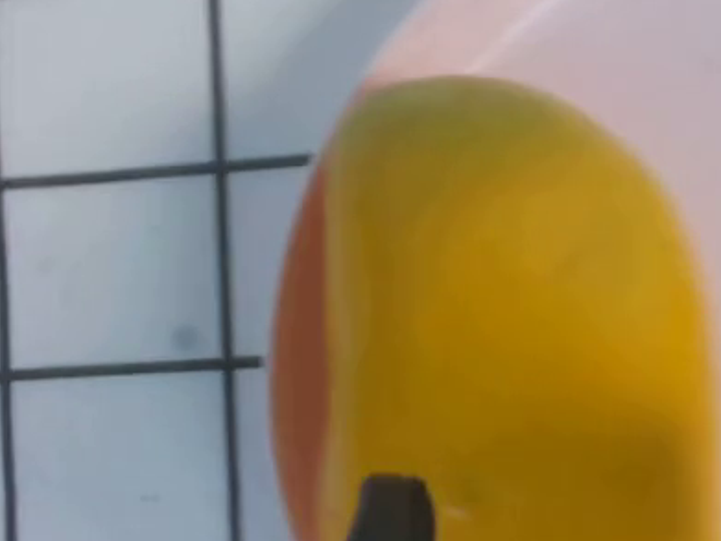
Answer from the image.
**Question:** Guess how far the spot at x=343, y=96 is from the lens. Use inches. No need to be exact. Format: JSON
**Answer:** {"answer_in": 9}

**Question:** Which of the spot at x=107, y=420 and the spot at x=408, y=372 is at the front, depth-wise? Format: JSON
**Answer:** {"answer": "spot at x=408, y=372"}

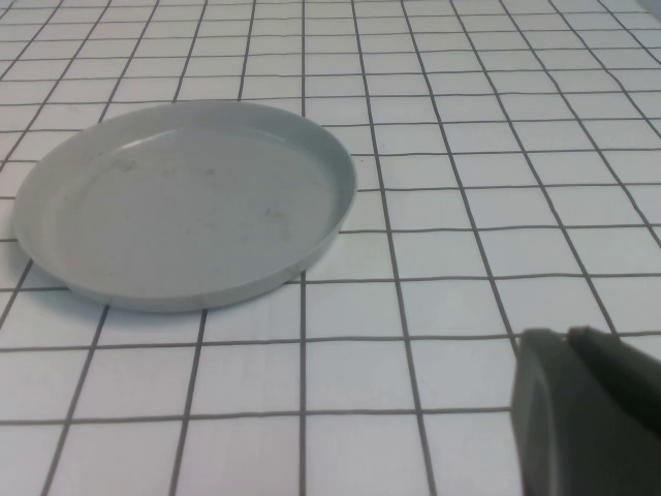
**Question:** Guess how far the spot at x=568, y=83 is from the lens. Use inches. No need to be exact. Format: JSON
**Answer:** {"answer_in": 20}

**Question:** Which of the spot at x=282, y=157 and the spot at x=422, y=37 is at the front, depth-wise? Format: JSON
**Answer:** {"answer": "spot at x=282, y=157"}

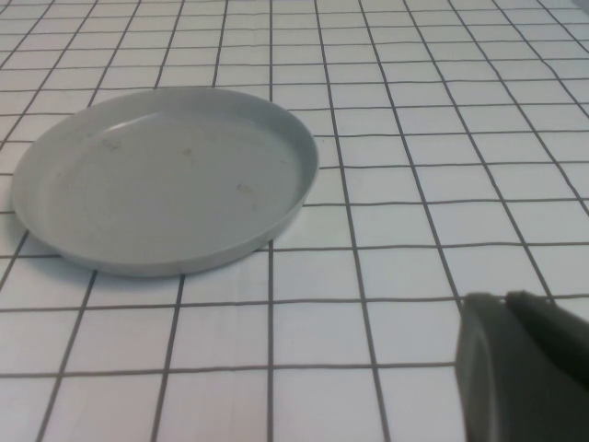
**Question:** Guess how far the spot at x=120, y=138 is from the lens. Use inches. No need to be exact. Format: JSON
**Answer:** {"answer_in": 16}

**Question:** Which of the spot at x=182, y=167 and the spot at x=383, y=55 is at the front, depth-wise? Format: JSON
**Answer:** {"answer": "spot at x=182, y=167"}

